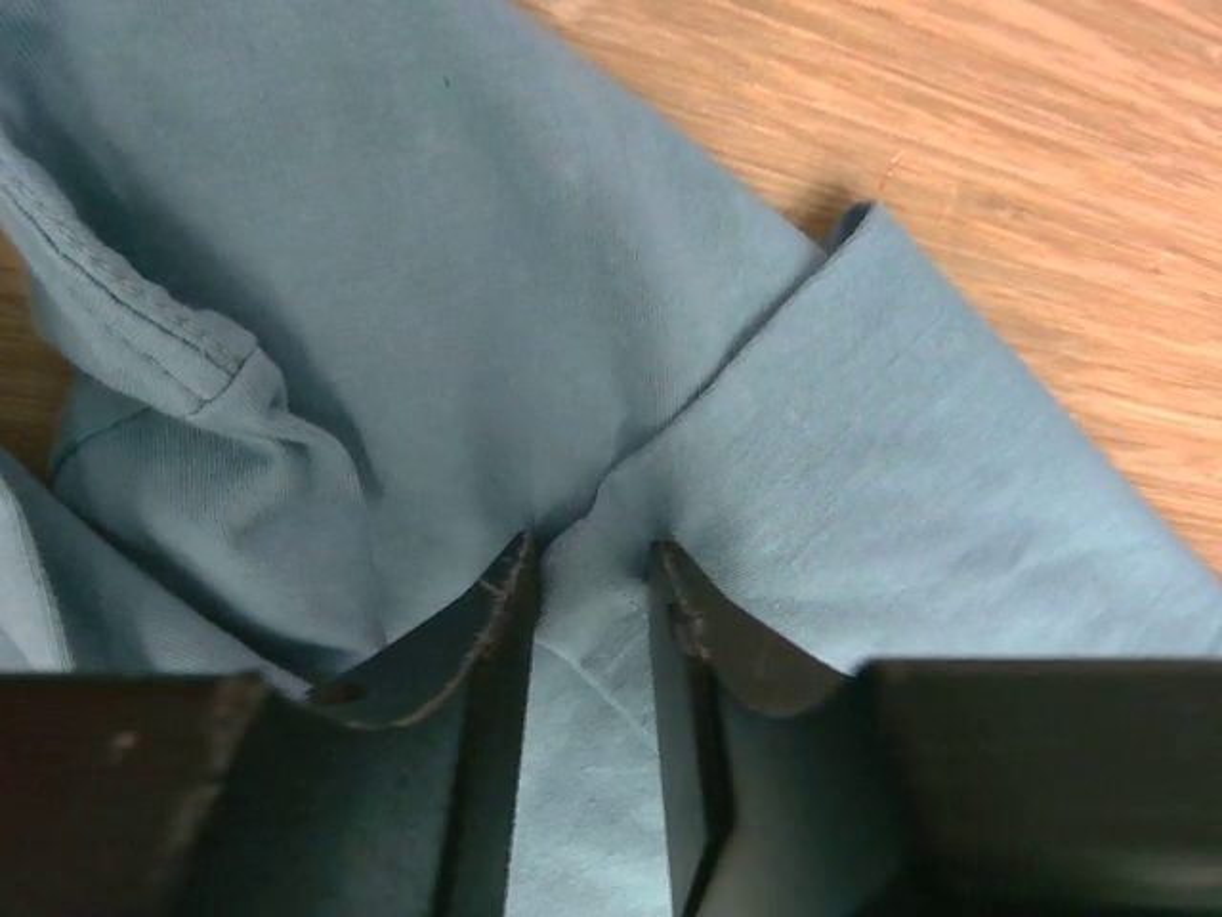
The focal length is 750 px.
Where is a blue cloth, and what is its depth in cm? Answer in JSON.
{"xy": [396, 297], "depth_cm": 11.9}
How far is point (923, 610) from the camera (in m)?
0.161
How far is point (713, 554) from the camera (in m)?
0.145
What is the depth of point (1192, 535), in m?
0.206
